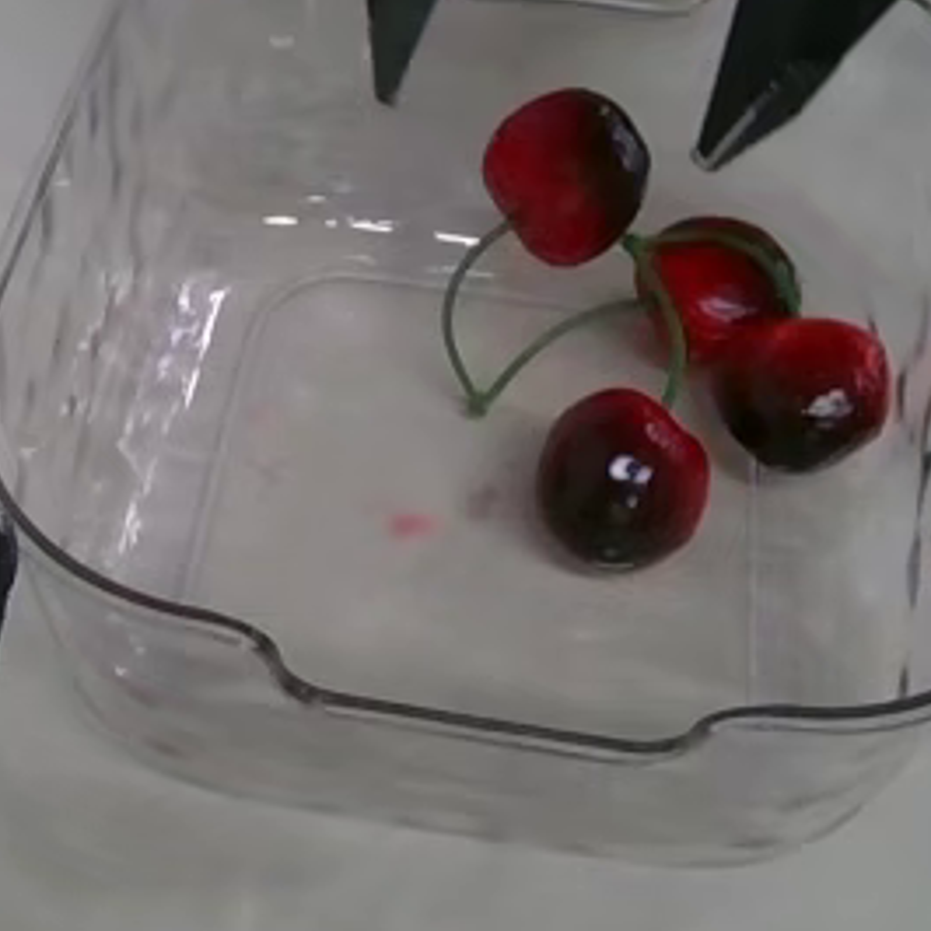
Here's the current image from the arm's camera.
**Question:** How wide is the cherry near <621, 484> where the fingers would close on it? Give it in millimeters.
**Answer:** About 31mm

